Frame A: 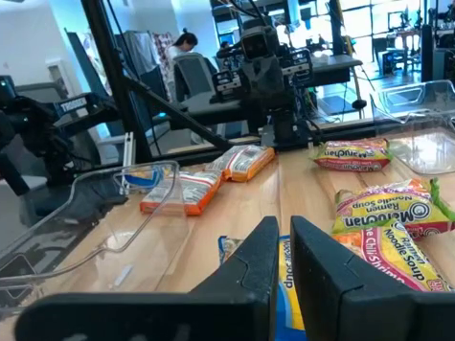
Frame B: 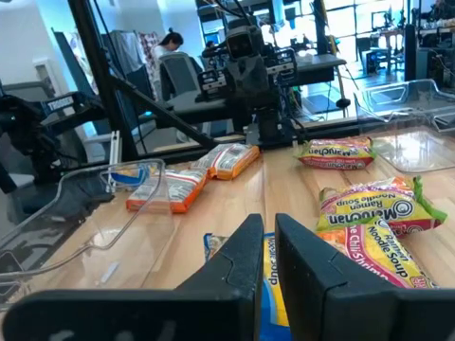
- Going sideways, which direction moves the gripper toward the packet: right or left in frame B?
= right
